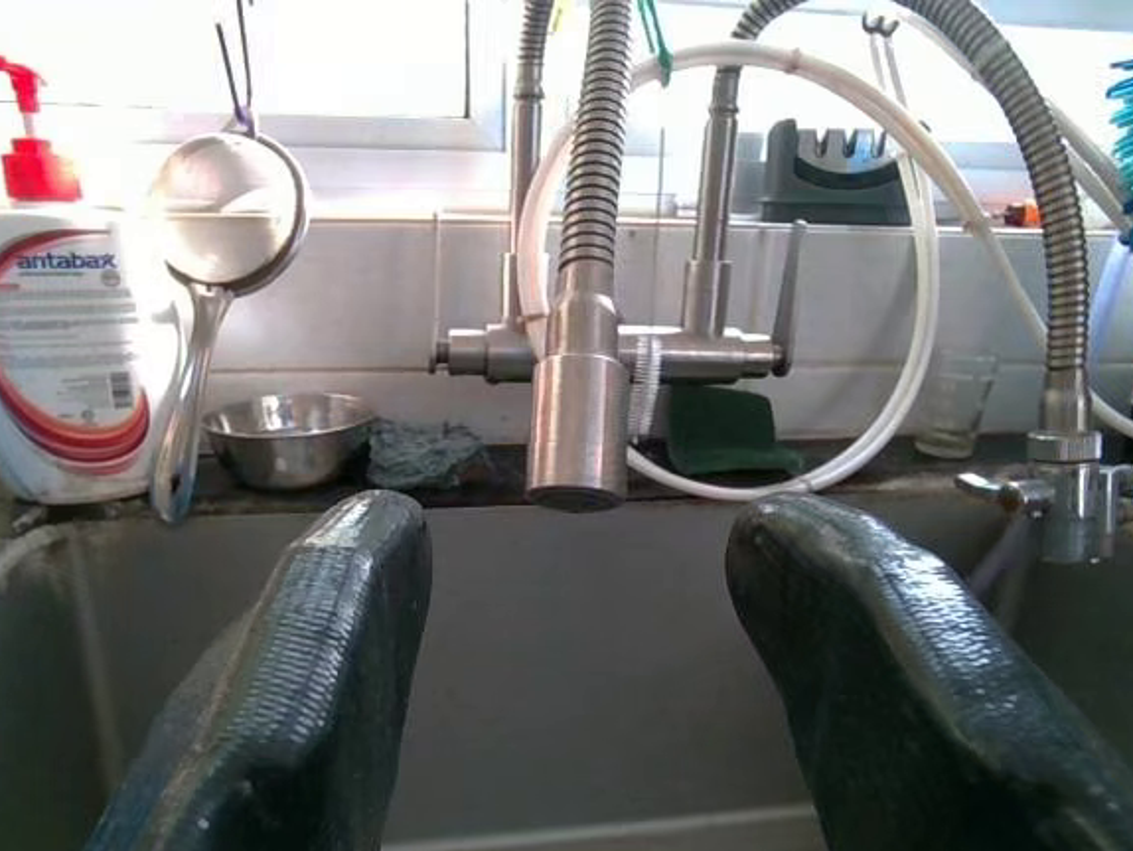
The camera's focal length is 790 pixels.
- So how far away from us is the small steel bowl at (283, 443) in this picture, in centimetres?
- 38.5 centimetres.
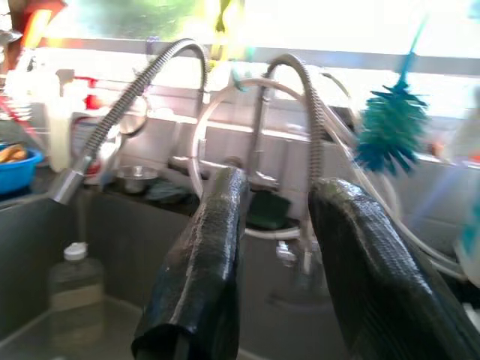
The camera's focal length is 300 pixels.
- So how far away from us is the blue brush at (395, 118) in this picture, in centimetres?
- 27.0 centimetres.
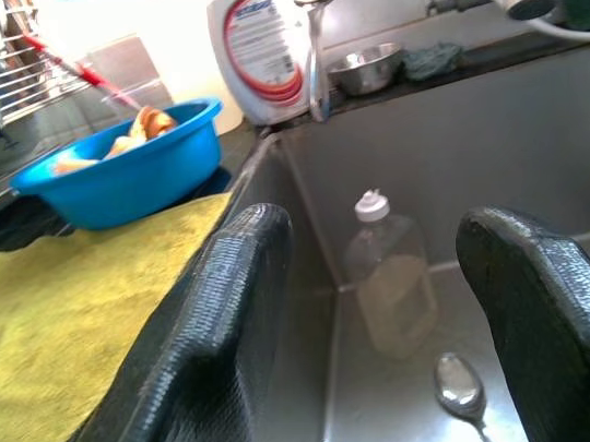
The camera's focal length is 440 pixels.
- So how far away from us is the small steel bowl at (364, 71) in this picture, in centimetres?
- 43.3 centimetres.
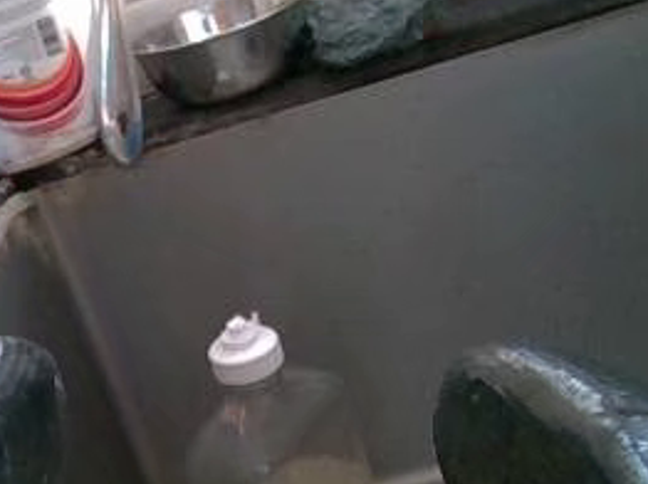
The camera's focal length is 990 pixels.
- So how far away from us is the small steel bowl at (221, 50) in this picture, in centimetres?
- 43.8 centimetres.
